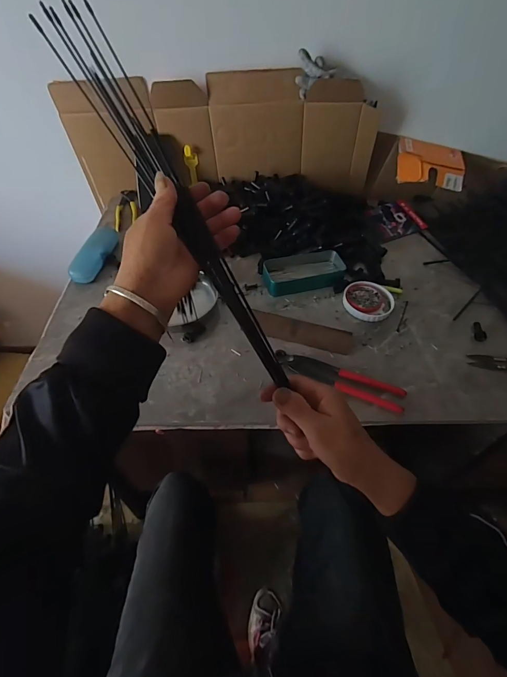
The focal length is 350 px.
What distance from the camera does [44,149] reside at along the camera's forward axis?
1101 mm

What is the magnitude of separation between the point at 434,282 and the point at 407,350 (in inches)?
8.04

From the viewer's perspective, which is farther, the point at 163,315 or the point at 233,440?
the point at 233,440

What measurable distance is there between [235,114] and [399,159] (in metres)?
0.390

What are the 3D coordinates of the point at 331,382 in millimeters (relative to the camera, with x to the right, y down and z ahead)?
(119, 62, 537)

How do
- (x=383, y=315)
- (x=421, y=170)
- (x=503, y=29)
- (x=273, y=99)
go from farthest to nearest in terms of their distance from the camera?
1. (x=503, y=29)
2. (x=421, y=170)
3. (x=273, y=99)
4. (x=383, y=315)

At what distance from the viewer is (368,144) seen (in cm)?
77.3

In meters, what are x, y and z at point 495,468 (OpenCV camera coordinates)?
(0.874, 0.460, 1.306)

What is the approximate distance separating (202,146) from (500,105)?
893 mm

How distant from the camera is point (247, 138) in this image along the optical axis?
0.779 m

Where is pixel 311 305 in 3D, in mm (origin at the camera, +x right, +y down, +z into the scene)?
(109, -64, 651)

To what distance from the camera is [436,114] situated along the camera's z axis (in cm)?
115.9

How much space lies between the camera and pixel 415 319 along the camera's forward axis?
0.643 m

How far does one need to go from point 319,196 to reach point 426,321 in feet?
1.172

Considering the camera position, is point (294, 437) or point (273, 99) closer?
point (294, 437)

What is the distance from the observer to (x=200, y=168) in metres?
0.833

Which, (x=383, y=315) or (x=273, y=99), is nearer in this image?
(x=383, y=315)

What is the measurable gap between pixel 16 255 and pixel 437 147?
1.339m

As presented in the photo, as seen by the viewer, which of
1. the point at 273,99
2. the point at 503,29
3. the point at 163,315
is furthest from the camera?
the point at 503,29

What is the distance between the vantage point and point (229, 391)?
52.7 cm

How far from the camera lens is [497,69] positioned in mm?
941

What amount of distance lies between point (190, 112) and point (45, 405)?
71.9 cm

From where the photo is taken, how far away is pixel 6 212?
1196mm
